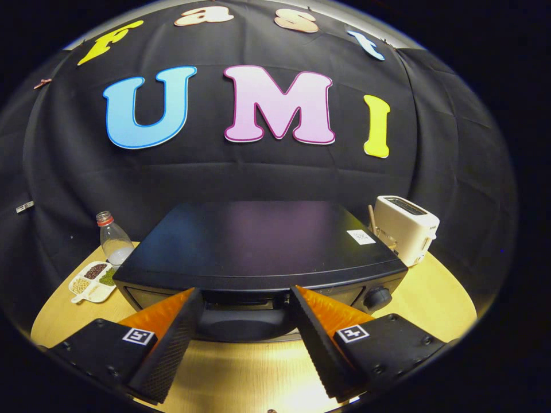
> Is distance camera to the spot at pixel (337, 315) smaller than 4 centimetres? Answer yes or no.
no
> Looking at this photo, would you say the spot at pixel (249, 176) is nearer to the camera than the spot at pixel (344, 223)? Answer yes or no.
no
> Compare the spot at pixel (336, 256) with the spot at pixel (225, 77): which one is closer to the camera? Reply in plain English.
Between the spot at pixel (336, 256) and the spot at pixel (225, 77), the one more in the foreground is the spot at pixel (336, 256).
